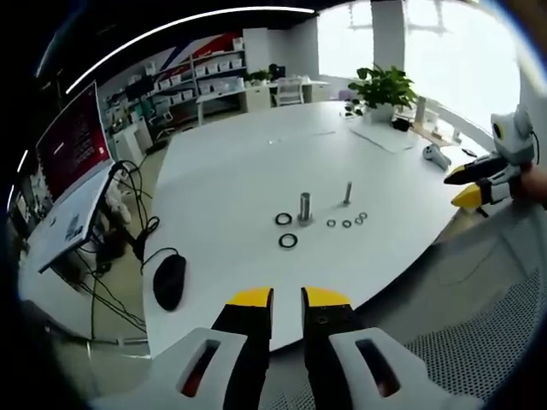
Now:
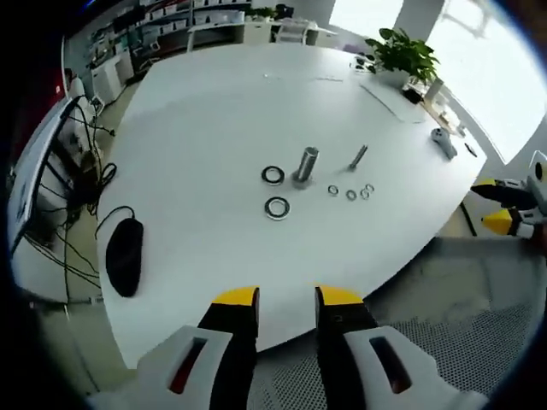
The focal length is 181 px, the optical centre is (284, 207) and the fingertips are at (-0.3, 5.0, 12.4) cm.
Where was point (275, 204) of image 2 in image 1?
[286, 239]
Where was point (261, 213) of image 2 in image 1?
[276, 247]
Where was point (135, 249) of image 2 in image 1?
[179, 275]
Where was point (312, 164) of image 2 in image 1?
[308, 205]
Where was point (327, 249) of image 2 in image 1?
[330, 267]
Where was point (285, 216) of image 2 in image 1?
[294, 246]
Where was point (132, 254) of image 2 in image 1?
[175, 278]
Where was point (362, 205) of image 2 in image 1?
[358, 230]
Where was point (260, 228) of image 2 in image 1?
[275, 257]
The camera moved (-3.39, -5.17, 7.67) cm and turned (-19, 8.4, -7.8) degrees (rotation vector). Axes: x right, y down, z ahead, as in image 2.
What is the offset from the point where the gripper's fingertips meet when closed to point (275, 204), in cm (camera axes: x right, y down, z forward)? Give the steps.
Match in image 1: (286, 239)
Lens distortion: small
Corrected for the turn = (286, 239) rotated by (19, -8.4, 7.8) degrees = (259, 177)
Disparity in y = 177 - 204 = -27 px
Pixels from centre = 177 - 207 = -30 px
Depth = (focal length * move down - pixels from centre * move ahead) / disparity = (181 * (-5.17) - (-30) * 7.67) / (-27) = (-935.77 - (-230.1)) / (-27) = -705.67 / (-27) = 26.1 cm
Right of the camera = (x - centre x) * depth / focal length = (275 - 284) * 26.1 / 181 = -1.3 cm
Down from the camera = (y - centre y) * depth / focal length = (204 - 207) * 26.1 / 181 = -0.4 cm
From the fingertips = (right, down, depth) - fingertips = (-1.3, -0.4, 26.1) - (-0.3, 5.0, 12.4) = (-1.0, -5.4, 13.7) cm
Would the fingertips close on that exact spot? no
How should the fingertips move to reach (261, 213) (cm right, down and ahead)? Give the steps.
Match in image 1: (276, 247)
Lens distortion: small
Corrected for the turn = (276, 247) rotated by (19, -8.4, 7.8) degrees = (248, 183)
Disparity in y = 183 - 213 = -30 px
Pixels from centre = 183 - 207 = -24 px
Depth = (focal length * move down - pixels from centre * move ahead) / disparity = (181 * (-5.17) - (-24) * 7.67) / (-30) = (-935.77 - (-184.08)) / (-30) = -751.69 / (-30) = 25.1 cm
Right of the camera ≈ -3.1 cm
Down from the camera ≈ 1.0 cm
From the fingertips = (right, down, depth) - fingertips = (-3.1, 1.0, 25.1) - (-0.3, 5.0, 12.4) = (-2.8, -4.0, 12.7) cm
Would the fingertips close on that exact spot? no
